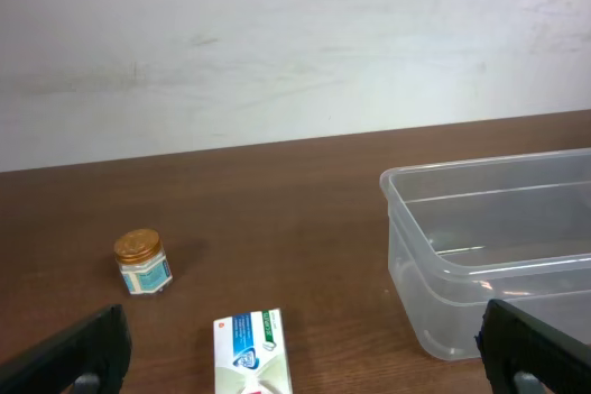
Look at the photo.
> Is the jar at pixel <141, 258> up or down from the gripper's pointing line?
It's down in the gripper's frame.
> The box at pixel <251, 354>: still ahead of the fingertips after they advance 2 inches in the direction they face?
yes
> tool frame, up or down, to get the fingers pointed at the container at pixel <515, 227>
You'd move down.
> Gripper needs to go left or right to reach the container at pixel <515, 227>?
Pretty sure it's right.
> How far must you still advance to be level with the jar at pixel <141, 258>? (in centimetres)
About 18.8 centimetres.
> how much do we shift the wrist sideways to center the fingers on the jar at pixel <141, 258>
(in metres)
0.146 metres left, roughly.
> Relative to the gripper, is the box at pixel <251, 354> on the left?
yes
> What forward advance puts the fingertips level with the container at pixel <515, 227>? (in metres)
0.223 metres in the pointing direction.
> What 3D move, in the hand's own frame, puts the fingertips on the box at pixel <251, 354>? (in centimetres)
You'd move 3.9 centimetres left, 13.6 centimetres down and 10.4 centimetres forward.
